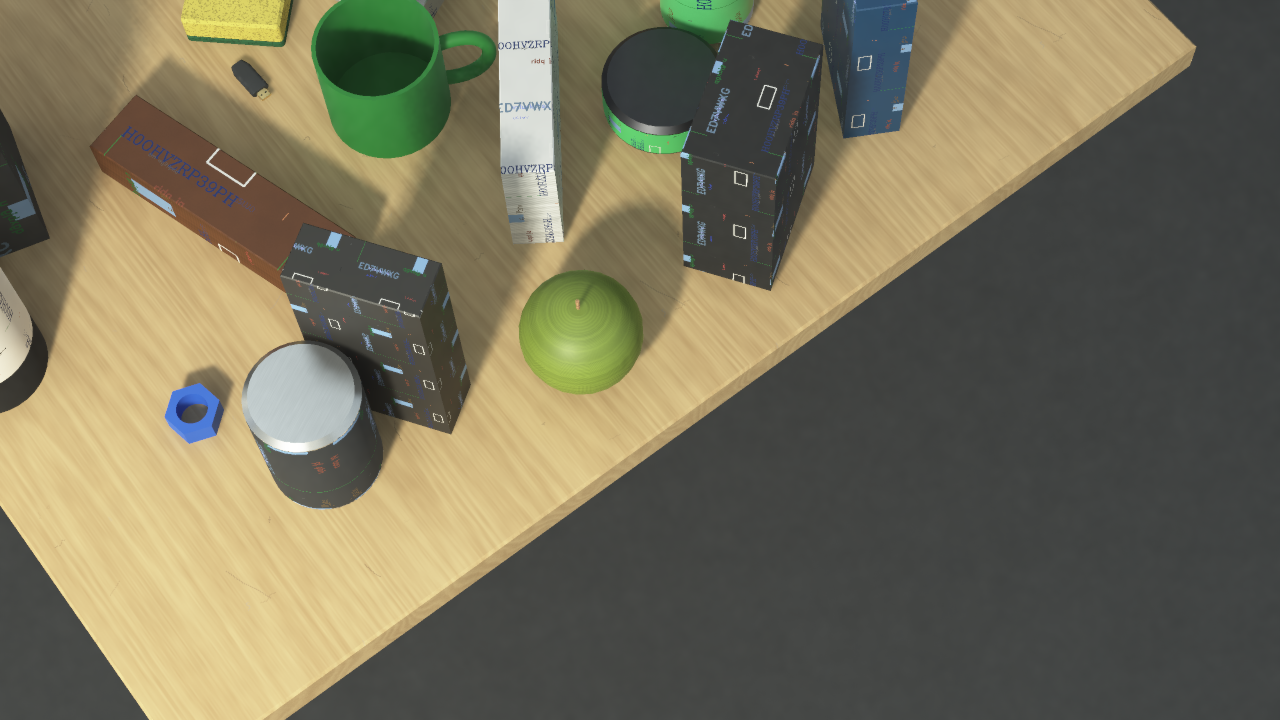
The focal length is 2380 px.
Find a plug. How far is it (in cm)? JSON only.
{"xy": [251, 80], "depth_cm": 166.1}
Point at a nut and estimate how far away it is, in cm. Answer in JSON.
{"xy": [187, 400], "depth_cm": 156.2}
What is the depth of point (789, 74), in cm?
147.5
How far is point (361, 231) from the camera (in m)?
1.618
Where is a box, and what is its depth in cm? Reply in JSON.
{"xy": [750, 154], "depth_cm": 145.3}
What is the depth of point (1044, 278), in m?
2.270
